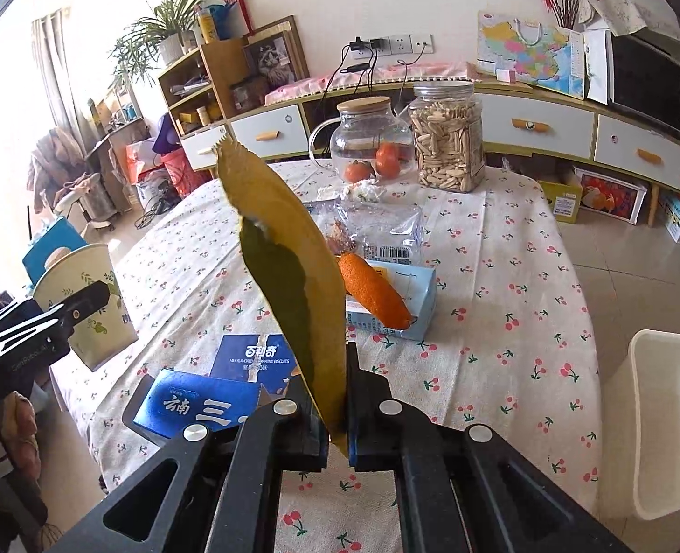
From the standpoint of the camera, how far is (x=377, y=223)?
0.831 feet

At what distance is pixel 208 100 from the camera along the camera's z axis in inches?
45.90

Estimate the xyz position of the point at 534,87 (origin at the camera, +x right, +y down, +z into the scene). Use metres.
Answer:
(0.646, -0.631, 0.636)

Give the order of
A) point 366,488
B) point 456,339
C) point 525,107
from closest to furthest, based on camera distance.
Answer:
point 366,488 → point 456,339 → point 525,107

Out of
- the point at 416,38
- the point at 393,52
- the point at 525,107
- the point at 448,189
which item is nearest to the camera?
the point at 448,189

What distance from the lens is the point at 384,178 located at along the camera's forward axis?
1.401 feet

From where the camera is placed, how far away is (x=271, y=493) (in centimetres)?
4.7

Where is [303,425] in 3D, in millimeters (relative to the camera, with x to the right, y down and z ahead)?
(-10, 43, 74)

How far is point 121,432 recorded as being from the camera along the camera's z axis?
185mm

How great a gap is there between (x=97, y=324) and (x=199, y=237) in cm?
30.7

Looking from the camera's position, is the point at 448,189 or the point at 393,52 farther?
the point at 393,52

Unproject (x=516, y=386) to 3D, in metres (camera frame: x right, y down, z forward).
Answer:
(0.125, 0.078, 0.166)

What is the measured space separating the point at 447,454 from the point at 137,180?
2306mm

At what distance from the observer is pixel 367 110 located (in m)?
0.372

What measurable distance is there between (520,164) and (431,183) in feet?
2.207

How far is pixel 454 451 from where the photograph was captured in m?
0.062

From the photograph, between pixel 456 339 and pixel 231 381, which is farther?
pixel 456 339

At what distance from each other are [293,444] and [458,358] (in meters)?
0.163

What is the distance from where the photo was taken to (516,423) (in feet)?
0.482

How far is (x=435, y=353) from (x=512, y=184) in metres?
0.307

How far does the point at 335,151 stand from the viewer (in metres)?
0.433

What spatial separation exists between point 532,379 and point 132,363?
38.1cm

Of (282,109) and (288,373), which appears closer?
(288,373)
